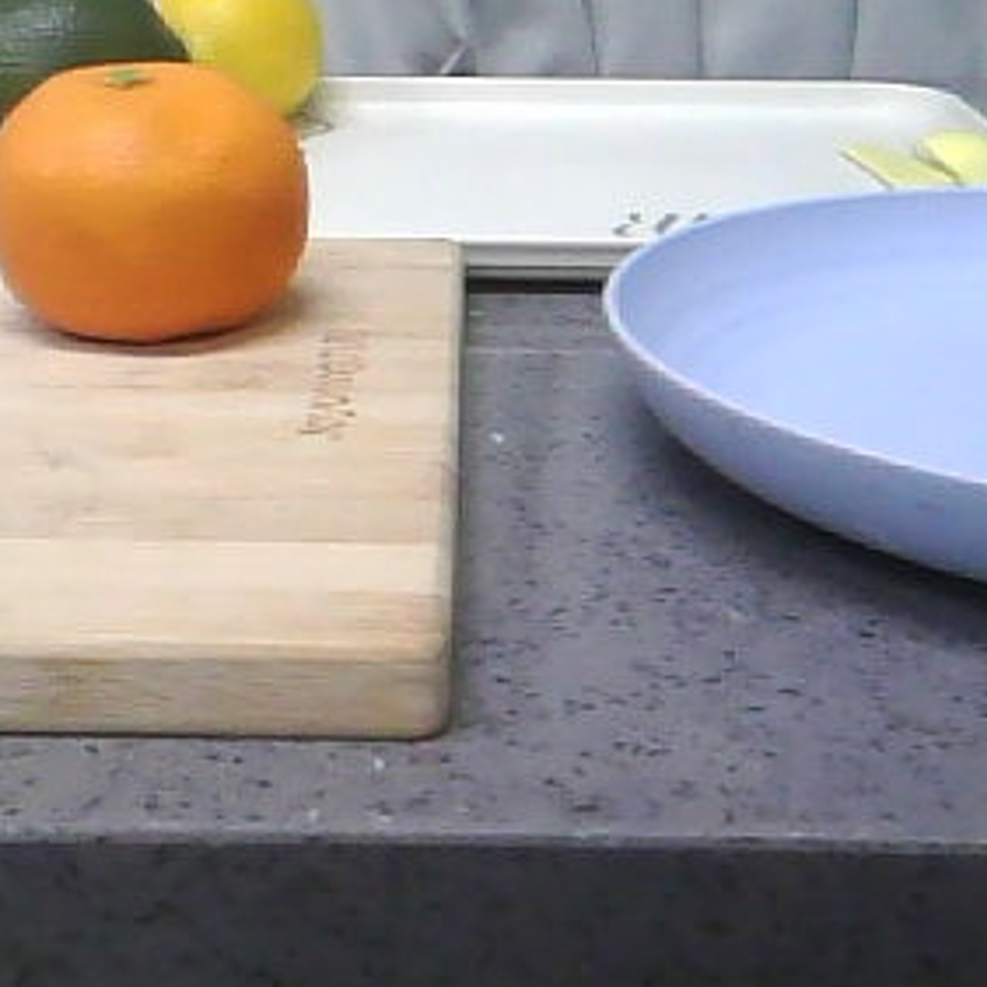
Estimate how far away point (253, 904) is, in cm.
24.8
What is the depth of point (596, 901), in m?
0.247
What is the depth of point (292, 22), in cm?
65.2
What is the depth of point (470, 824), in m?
0.244
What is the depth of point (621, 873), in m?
0.245
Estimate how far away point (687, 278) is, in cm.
42.0
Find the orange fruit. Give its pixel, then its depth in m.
(127, 201), 0.362 m
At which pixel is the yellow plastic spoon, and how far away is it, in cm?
(964, 155), 60.1 cm
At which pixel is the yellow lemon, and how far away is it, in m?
(236, 15), 0.638 m
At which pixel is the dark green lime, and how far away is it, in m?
(15, 36), 0.584 m
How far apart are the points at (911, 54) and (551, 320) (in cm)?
42.6
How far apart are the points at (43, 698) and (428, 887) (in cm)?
6.6
